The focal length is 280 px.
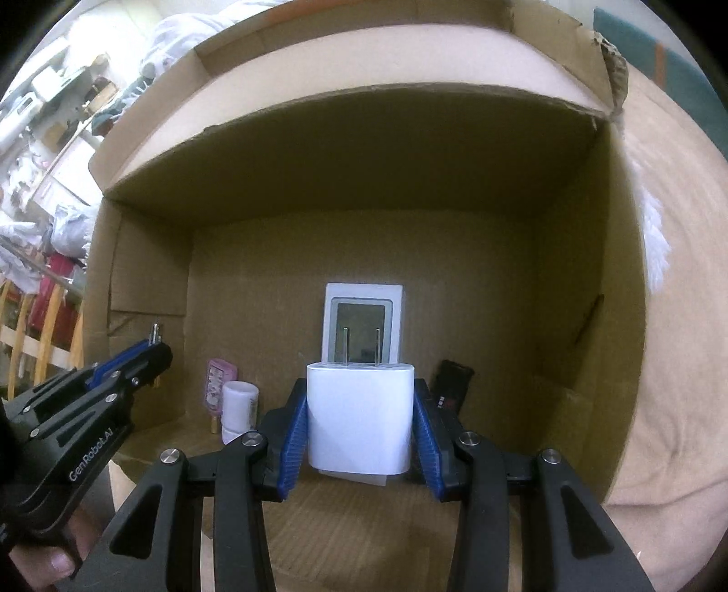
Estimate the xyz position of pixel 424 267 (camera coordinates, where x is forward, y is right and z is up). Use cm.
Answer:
(16.2, 3.7, 2.9)

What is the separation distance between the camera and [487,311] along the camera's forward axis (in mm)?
152

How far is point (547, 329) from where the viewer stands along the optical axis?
0.410ft

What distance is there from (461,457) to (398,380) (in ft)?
0.120

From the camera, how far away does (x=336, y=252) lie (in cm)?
17.8

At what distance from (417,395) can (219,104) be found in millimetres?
169

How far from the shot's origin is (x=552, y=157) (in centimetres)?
8.1

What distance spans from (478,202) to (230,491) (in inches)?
6.66

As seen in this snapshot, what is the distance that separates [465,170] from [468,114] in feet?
0.128

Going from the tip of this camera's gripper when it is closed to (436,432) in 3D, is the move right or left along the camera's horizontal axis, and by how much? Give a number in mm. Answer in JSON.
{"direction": "right", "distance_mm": 22}

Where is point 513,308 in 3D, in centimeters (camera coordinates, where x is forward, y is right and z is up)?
(14.7, 8.9, 0.4)

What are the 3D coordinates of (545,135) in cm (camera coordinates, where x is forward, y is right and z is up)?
(7.0, 6.6, 6.5)

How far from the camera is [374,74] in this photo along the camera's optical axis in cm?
7.2

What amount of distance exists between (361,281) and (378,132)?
96mm

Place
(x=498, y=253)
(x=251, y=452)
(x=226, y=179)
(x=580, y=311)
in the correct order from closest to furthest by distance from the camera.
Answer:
1. (x=251, y=452)
2. (x=580, y=311)
3. (x=226, y=179)
4. (x=498, y=253)

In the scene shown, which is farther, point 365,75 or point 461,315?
point 461,315

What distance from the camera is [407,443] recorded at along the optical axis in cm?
9.6

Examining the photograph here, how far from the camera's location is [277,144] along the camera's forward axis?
0.099 metres

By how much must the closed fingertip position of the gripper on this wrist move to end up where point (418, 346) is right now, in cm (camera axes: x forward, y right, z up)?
(3.2, 3.2, 1.9)

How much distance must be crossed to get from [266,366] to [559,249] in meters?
0.195

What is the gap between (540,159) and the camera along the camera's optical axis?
85 mm

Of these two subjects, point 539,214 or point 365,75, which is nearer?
point 365,75

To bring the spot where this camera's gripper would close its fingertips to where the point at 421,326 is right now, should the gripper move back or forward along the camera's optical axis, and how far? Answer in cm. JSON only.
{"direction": "forward", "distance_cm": 3.3}

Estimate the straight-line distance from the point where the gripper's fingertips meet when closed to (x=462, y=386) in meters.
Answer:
0.058

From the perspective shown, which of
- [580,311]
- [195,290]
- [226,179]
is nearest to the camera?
[580,311]

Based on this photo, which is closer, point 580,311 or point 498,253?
point 580,311

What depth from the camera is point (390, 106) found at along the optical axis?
7.4 cm
